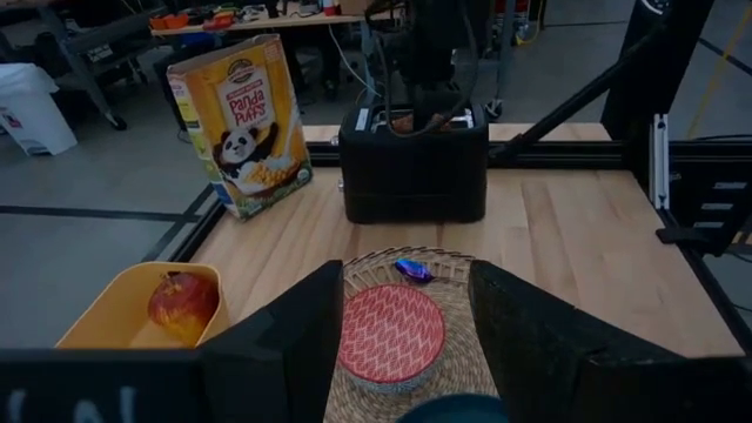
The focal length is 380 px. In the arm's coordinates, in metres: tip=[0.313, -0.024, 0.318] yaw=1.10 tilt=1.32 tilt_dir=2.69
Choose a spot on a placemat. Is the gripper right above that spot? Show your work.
Placemat: pixel (461, 376)
Going straight down, the gripper lands: below the picture
Offset right in the picture ≈ 0.058 m
Offset up in the picture ≈ 0.161 m
Picture right, in the arm's axes = (cos(yaw), sin(yaw)) = (cos(1.10), sin(1.10)) = (0.454, 0.891)
Picture up, in the arm's axes = (-sin(yaw), cos(yaw)) = (-0.891, 0.454)
Move = offset right × picture right + offset up × picture up = 0.058 × (0.454, 0.891) + 0.161 × (-0.891, 0.454) = (-0.117, 0.125) m
Target = tip + move = (0.313, -0.024) + (-0.117, 0.125) = (0.196, 0.101) m
Length of the move = √((-0.117)² + 0.125²) = 0.171 m
Lined up (within 0.02 m)? 0.171 ≥ 0.02, so no
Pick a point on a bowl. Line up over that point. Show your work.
Bowl: pixel (393, 321)
Going straight down, the gripper lands: below the picture
Offset right in the picture ≈ -0.012 m
Offset up in the picture ≈ 0.191 m
Picture right, in the arm's axes = (cos(yaw), sin(yaw)) = (cos(1.10), sin(1.10)) = (0.454, 0.891)
Picture up, in the arm's axes = (-sin(yaw), cos(yaw)) = (-0.891, 0.454)
Move = offset right × picture right + offset up × picture up = -0.012 × (0.454, 0.891) + 0.191 × (-0.891, 0.454) = (-0.176, 0.076) m
Target = tip + move = (0.313, -0.024) + (-0.176, 0.076) = (0.137, 0.052) m
Length of the move = √((-0.176)² + 0.076²) = 0.192 m
Lined up already (within 0.02 m)? 0.192 ≥ 0.02, so no
